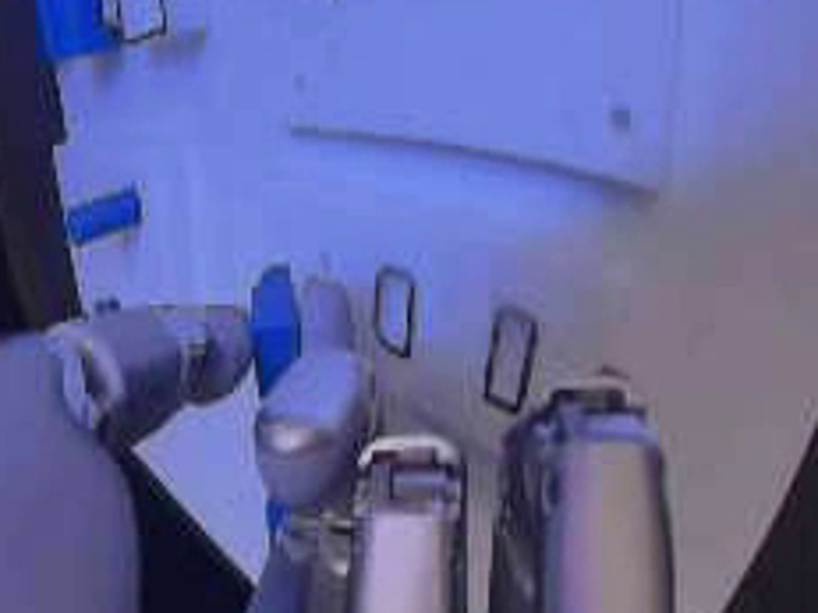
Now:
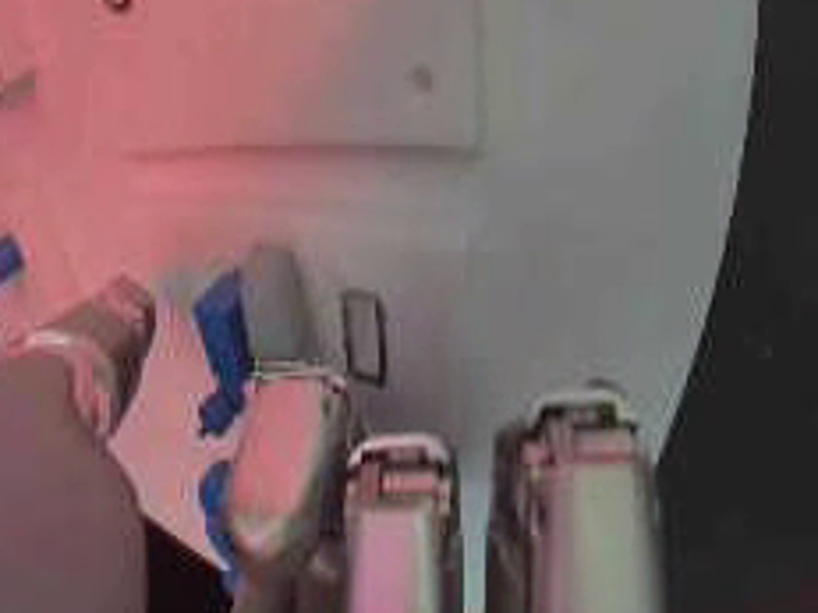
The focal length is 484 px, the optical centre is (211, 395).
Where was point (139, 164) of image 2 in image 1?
[307, 140]
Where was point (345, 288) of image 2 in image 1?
[502, 305]
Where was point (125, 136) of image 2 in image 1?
[299, 108]
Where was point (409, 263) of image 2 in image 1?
[569, 294]
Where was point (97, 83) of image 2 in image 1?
[281, 50]
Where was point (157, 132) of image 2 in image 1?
[336, 111]
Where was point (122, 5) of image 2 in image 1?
out of view
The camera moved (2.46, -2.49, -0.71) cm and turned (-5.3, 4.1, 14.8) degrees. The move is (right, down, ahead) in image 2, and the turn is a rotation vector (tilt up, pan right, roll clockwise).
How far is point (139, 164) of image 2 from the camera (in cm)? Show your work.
Match in image 1: (307, 140)
Lens distortion: too large to triangulate
Depth by eye ~ 15.2 cm
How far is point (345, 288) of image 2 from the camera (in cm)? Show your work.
Match in image 1: (502, 305)
Lens distortion: too large to triangulate
Depth by eye ~ 12.4 cm
